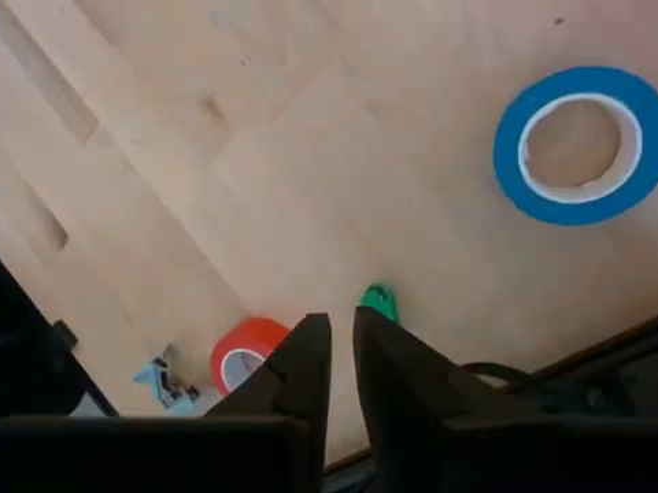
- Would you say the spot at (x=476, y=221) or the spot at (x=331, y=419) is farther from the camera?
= spot at (x=331, y=419)
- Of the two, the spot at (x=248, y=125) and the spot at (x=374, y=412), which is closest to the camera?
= spot at (x=374, y=412)
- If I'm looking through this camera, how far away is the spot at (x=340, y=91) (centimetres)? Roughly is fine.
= 23
